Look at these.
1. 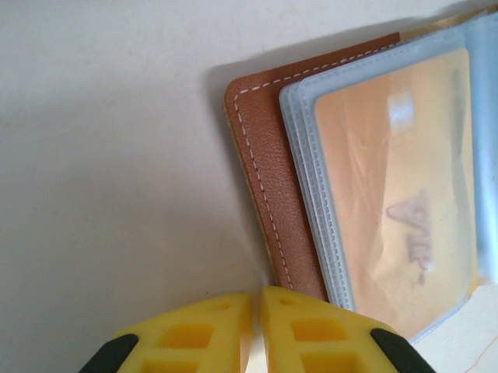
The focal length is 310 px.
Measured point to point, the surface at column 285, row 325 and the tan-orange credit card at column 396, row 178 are 6 cm apart.
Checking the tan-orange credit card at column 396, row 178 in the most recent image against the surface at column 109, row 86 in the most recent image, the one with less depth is the surface at column 109, row 86 in the most recent image.
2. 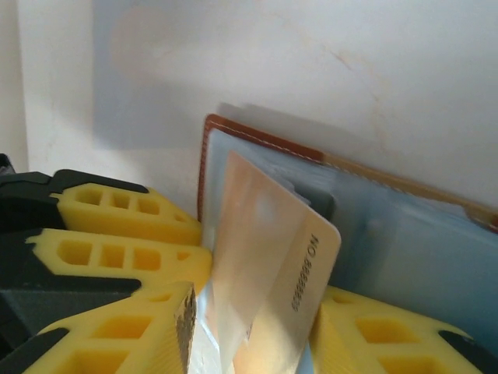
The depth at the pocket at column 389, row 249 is 8 cm.
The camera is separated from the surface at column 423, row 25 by 7 cm.
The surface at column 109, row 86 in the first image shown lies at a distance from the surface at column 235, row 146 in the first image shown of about 3 cm.
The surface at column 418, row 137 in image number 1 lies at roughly 9 cm from the camera.
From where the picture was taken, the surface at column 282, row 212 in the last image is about 9 cm away.
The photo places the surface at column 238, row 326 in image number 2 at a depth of 11 cm.
